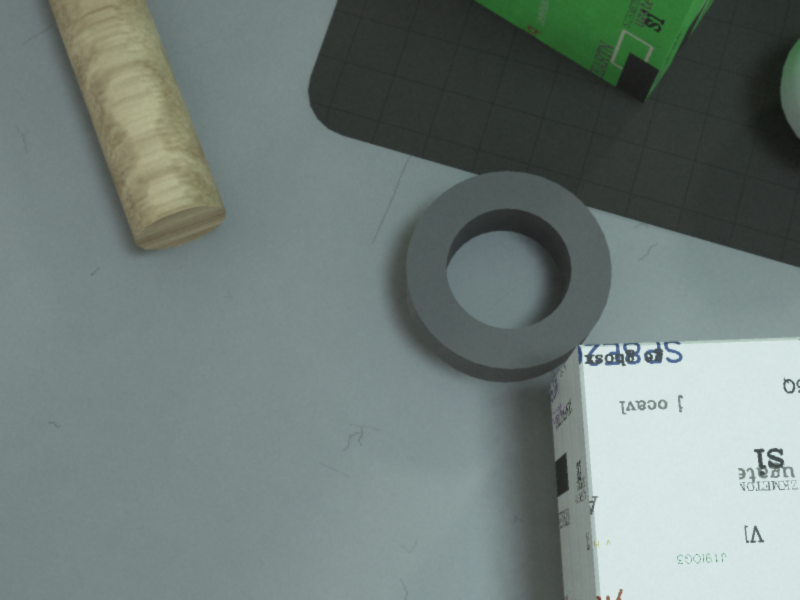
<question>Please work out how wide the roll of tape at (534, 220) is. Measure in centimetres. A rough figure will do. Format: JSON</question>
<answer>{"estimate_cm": 5}</answer>
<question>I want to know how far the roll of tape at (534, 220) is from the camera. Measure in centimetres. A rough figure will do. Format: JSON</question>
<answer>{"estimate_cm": 31}</answer>
